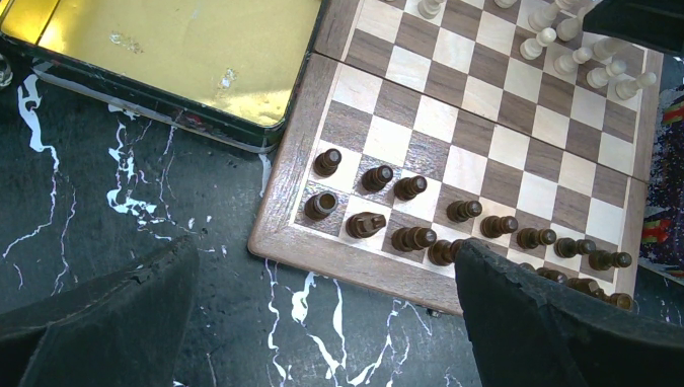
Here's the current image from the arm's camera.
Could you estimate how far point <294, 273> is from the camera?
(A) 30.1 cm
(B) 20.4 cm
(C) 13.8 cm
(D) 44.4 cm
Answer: A
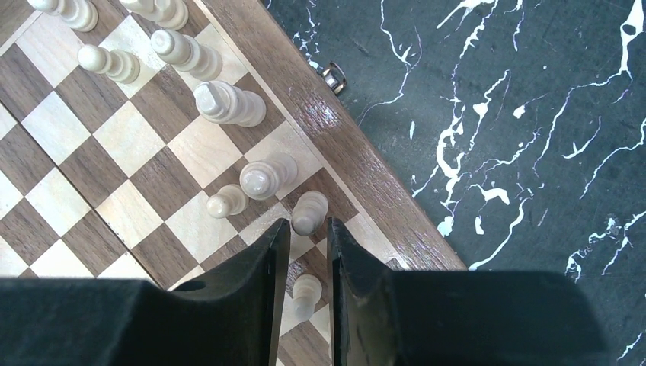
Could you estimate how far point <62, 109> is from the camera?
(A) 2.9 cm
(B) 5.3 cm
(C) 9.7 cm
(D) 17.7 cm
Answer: D
